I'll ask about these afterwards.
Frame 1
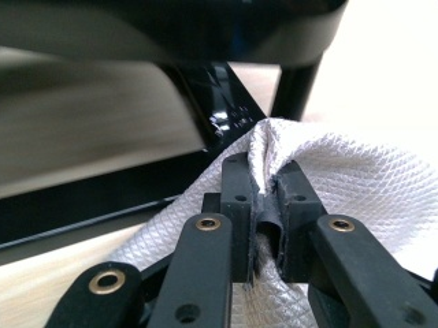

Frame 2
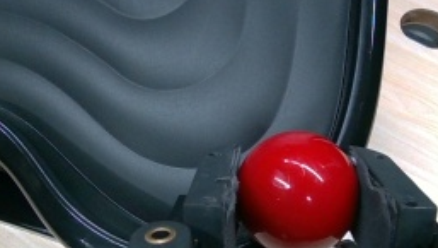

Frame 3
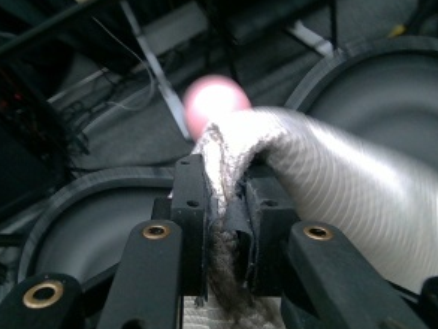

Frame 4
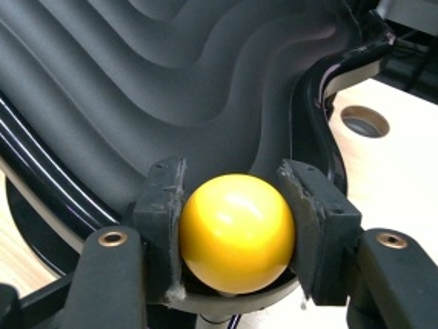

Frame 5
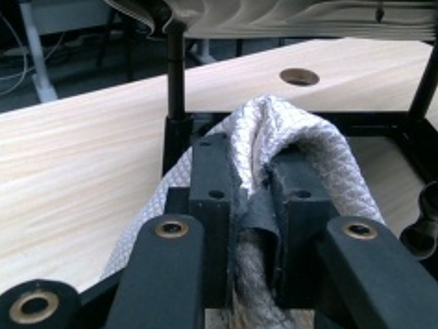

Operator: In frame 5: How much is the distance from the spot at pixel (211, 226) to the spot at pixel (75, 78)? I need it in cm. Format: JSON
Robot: {"answer_cm": 183.9}
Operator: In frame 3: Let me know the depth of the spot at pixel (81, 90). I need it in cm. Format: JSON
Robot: {"answer_cm": 200.3}
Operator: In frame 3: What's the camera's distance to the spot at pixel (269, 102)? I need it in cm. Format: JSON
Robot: {"answer_cm": 146.4}
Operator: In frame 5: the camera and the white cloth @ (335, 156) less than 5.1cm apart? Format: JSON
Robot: {"answer": false}
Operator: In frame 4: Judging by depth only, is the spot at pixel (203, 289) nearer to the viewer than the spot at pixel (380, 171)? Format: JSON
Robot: {"answer": true}
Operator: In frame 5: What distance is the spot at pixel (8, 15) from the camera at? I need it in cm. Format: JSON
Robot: {"answer_cm": 171.1}
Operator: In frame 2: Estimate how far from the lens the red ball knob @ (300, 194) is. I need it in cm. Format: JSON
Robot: {"answer_cm": 8.2}
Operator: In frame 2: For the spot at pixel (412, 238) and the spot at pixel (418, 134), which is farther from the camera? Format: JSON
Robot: {"answer": "spot at pixel (418, 134)"}
